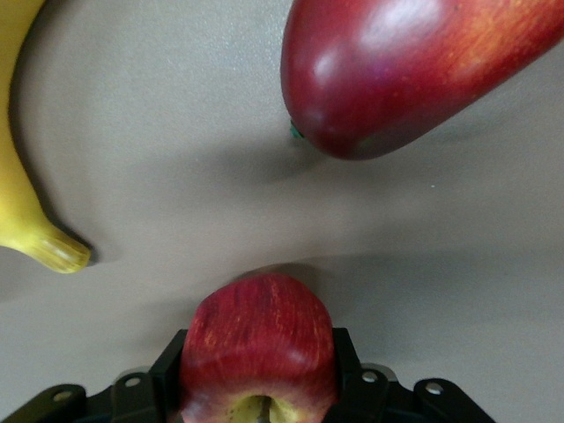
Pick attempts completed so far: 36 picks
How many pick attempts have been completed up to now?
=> 36 picks
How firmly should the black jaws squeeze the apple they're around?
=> Just firmly enough to keep it from slipping, without bruising or denting it.
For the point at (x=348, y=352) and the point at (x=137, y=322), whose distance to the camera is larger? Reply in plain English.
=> Of the point at (x=348, y=352) and the point at (x=137, y=322), the one farther from the camera is the point at (x=137, y=322).
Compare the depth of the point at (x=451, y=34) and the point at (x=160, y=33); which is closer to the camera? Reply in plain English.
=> When the point at (x=451, y=34) and the point at (x=160, y=33) are compared by distance to the camera, the closer is the point at (x=451, y=34).
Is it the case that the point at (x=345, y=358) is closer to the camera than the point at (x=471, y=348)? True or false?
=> true
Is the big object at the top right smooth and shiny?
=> Yes, it's glossy.
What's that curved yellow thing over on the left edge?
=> A banana, possibly a fake one
